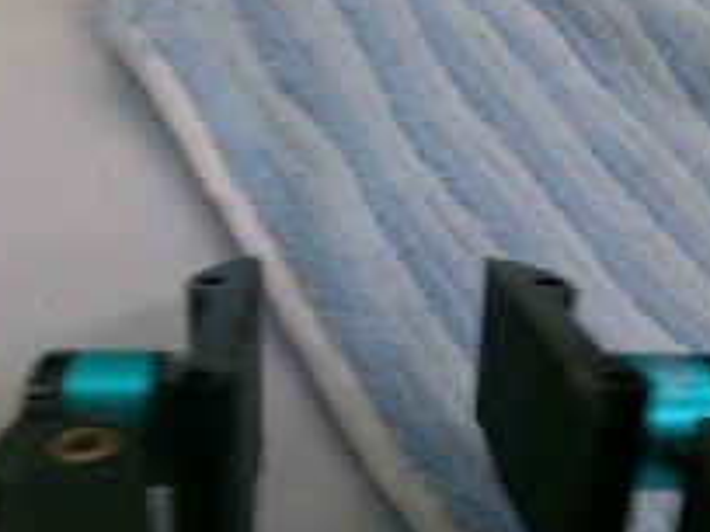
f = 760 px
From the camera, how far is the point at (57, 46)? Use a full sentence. In camera coordinates, the point at (57, 46) has a depth of 13.9 cm.
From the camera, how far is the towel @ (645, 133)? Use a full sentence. In camera coordinates, the towel @ (645, 133) has a depth of 16.9 cm.
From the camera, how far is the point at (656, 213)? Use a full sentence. In camera coordinates, the point at (656, 213) has a depth of 15.2 cm.
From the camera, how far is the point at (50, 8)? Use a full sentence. In camera coordinates, the point at (50, 8) has a depth of 14.4 cm.
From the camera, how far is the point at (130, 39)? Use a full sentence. In camera coordinates, the point at (130, 39) has a depth of 13.4 cm.
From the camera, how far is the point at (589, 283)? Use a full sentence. In camera coordinates, the point at (589, 283) has a depth of 13.1 cm.
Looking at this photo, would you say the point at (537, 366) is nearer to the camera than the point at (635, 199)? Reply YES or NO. YES.
